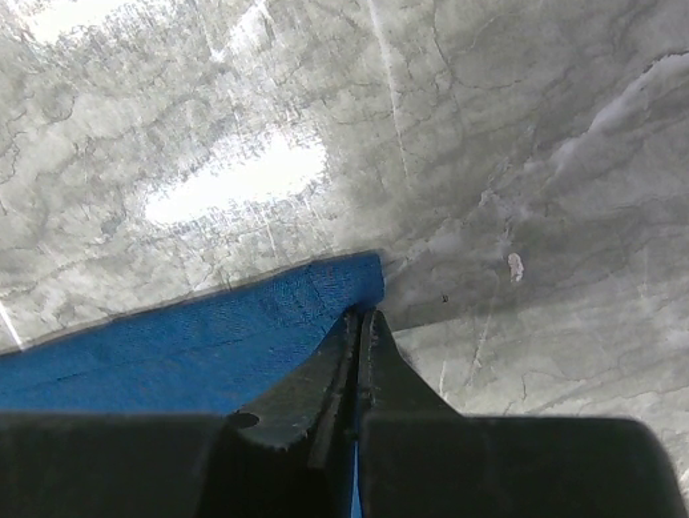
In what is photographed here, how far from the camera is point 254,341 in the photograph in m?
0.162

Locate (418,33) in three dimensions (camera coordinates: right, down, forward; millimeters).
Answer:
(15, -45, 104)

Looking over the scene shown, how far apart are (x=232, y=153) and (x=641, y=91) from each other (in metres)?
0.091

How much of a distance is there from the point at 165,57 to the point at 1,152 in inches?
2.12

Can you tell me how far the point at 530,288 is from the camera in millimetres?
136

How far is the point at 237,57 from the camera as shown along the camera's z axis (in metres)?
0.113

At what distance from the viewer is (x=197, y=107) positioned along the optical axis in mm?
120

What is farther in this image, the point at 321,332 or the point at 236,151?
the point at 321,332

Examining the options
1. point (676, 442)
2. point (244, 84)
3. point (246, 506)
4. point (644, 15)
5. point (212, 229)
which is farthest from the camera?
point (676, 442)

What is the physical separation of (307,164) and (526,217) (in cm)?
5.4

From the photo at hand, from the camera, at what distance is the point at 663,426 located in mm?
159

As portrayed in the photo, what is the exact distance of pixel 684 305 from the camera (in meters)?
0.131

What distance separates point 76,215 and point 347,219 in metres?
0.073

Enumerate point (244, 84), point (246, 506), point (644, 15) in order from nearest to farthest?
point (246, 506)
point (644, 15)
point (244, 84)

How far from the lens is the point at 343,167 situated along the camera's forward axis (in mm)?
124

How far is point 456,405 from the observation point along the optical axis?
16.7 cm

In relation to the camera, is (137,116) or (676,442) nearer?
(137,116)

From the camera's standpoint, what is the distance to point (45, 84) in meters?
0.123

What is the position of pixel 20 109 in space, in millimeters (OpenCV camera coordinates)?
(-76, -35, 128)

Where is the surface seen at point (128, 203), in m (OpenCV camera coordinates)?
(-0.056, -0.015, 0.139)

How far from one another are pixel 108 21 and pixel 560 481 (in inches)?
4.76

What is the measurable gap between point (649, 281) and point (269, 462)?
120 millimetres
